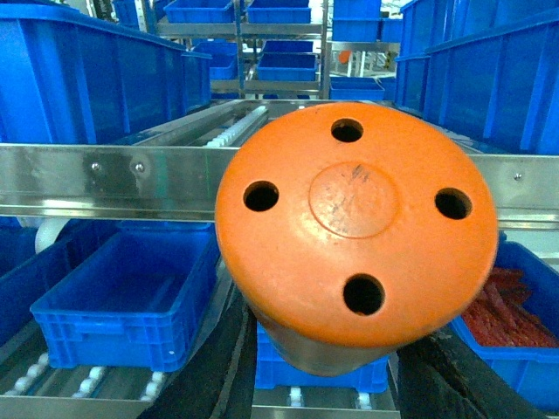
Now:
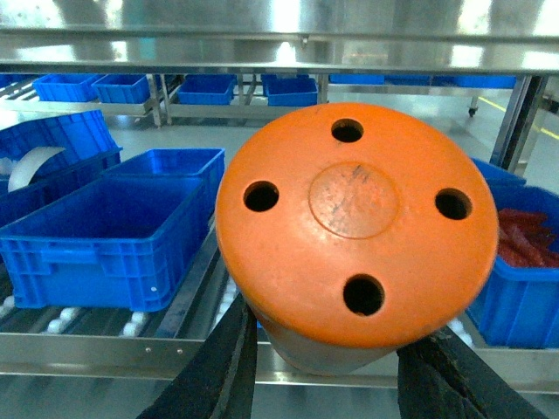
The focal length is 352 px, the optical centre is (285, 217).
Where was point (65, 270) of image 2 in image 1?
[95, 337]
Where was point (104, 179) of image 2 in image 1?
[120, 233]
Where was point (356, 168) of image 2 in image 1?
moved
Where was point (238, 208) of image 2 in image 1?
moved
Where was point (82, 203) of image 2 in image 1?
[103, 259]
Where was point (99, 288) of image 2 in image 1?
[124, 352]
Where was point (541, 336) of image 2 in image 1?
hidden
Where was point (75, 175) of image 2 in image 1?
[93, 223]
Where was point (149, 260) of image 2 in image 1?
[168, 330]
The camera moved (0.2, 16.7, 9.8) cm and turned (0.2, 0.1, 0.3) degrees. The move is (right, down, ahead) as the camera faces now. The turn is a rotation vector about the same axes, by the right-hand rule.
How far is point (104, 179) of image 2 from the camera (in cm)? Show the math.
Match in image 1: (120, 233)
Lens distortion: small
Corrected for the turn = (120, 233) rotated by (-0.2, -0.1, -0.3) degrees = (119, 235)
Shift in y = 235 - 179 = 56 px
Pixels from centre = 235 - 217 = 18 px
Depth = (focal length × move down - pixels from centre × move ahead) / shift = (352 × 16.7 - 18 × 9.8) / 56 = (5878.4 - 176.4) / 56 = 5702 / 56 = 101.8 cm
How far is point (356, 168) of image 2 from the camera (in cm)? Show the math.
Match in image 1: it moved, so can't triangulate
Estimated depth ≈ 6.6 cm
